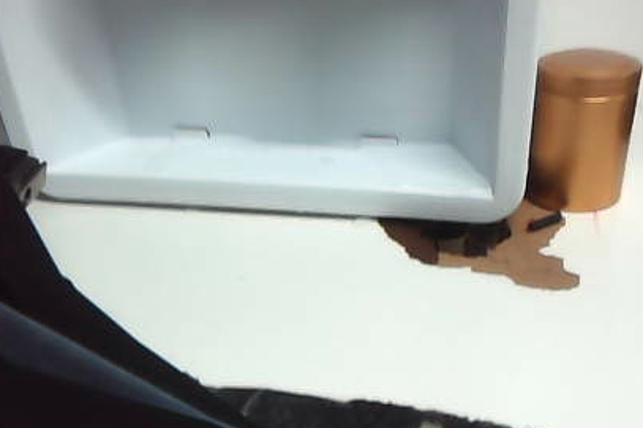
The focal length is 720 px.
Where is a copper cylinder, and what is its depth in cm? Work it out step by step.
Location: (586, 87)
Edge pixels: (576, 210), (591, 50)
Span in the image = sqrt((591 - 576)^2 + (210 - 50)^2) = 161 px
True span: about 7.1 cm
Depth = focal length * true span / span in the image = 720 * 7.1 / 161 = 31.8 cm
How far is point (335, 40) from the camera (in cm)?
33.0
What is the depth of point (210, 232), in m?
0.318
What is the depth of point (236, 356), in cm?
25.3
